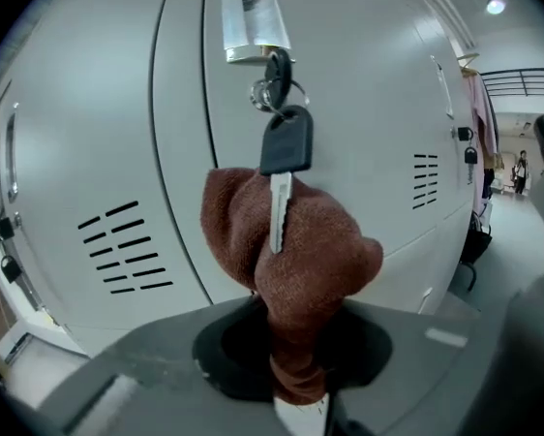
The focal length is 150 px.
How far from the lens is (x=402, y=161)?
0.870ft

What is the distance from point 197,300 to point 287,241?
14.48 inches

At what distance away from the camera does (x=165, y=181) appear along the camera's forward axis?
224 millimetres

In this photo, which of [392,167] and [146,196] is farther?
[392,167]

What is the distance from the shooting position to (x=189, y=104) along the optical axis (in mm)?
185

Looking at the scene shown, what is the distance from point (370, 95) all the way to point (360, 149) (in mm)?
122

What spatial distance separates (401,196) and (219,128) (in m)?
0.437

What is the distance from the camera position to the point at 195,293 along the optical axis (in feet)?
1.009

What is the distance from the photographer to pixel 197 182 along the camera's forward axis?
0.231 meters

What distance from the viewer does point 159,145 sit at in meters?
0.200

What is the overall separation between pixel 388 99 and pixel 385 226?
31.1 centimetres

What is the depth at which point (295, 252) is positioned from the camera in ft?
0.216

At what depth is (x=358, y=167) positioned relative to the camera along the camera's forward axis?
0.869 ft

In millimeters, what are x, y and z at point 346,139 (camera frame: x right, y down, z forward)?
(142, -154, 243)

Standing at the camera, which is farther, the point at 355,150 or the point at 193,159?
the point at 355,150

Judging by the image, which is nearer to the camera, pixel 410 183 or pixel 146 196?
pixel 146 196

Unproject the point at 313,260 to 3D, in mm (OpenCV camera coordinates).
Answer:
(18, 19, 63)
